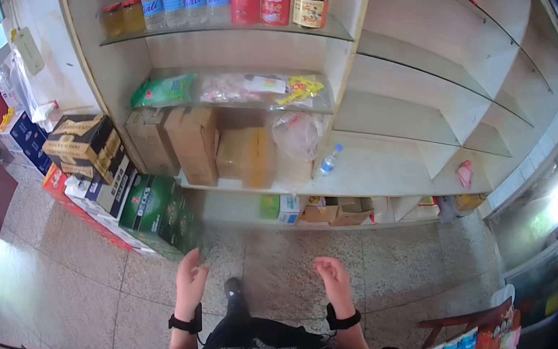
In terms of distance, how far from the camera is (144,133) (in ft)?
2.48

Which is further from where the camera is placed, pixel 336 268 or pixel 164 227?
pixel 164 227

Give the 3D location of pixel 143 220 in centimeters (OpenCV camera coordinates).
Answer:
(-53.2, 19.3, 76.1)

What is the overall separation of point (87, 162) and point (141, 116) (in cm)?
29.4

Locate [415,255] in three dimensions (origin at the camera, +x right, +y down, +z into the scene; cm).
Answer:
(110.2, 65.4, 145.1)

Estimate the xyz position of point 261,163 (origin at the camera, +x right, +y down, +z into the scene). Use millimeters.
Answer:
(-76, -48, 963)

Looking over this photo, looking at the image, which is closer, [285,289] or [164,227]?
[164,227]

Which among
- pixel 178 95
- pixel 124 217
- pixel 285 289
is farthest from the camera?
pixel 285 289

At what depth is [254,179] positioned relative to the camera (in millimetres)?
994

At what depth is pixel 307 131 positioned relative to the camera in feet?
2.89

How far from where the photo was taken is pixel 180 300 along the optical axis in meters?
0.35

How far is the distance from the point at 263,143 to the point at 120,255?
1.28 meters

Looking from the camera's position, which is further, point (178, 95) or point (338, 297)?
point (178, 95)

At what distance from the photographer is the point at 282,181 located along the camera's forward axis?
3.264ft

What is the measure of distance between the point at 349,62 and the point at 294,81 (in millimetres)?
233

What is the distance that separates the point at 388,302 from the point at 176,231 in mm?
1442

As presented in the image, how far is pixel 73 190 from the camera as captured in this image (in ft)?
1.94

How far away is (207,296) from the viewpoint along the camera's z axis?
121.2 cm

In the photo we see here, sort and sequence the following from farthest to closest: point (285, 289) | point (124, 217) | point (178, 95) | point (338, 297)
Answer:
point (285, 289) → point (124, 217) → point (178, 95) → point (338, 297)

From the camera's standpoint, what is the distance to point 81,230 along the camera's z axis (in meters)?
1.24

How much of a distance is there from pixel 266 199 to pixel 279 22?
3.249 ft

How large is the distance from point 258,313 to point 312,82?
1.27 m

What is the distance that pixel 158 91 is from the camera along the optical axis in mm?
663
